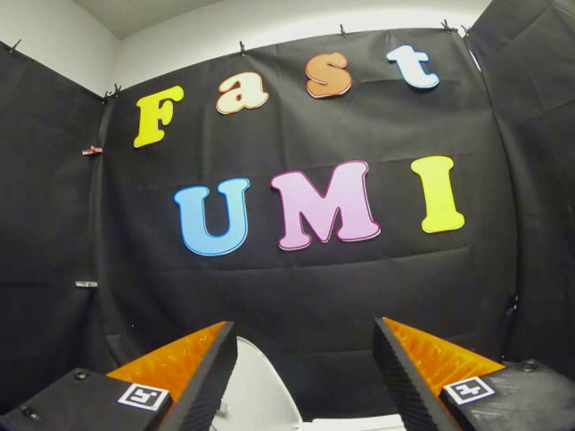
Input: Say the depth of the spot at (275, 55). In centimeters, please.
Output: ~126.2 cm
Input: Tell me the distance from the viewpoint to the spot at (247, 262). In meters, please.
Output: ~1.048 m
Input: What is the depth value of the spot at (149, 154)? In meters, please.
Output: ~1.256 m
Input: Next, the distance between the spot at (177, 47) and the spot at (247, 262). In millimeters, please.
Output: ~1730 mm
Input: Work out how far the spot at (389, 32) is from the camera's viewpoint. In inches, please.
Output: ~47.4 in
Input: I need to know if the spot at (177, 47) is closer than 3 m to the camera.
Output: yes
